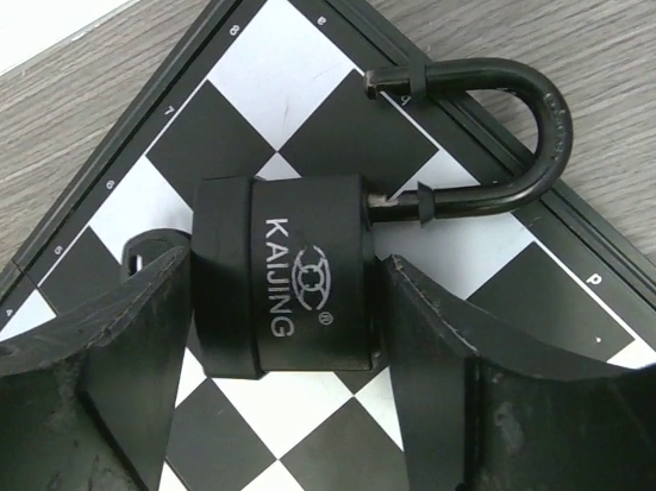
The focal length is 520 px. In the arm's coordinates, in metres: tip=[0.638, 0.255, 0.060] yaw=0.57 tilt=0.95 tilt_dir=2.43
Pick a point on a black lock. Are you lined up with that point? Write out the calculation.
Black lock: pixel (283, 259)
Spot straight below the gripper: (285, 265)
Error right in the image ≈ 0.005 m
Error up in the image ≈ 0.003 m
Image right, in the arm's axes = (cos(yaw), sin(yaw)) = (cos(0.57), sin(0.57)) = (0.842, 0.540)
Image up, in the arm's axes = (-sin(yaw), cos(yaw)) = (-0.540, 0.842)
Move = error right · image right + error up · image up = 0.005 · (0.842, 0.540) + 0.003 · (-0.540, 0.842) = (0.003, 0.005) m
Target = tip + move = (0.638, 0.255) + (0.003, 0.005) = (0.641, 0.260) m
Length of the move = √(0.003² + 0.005²) = 0.006 m
Lined up (within 0.02 m)? 0.006 < 0.02, so yes
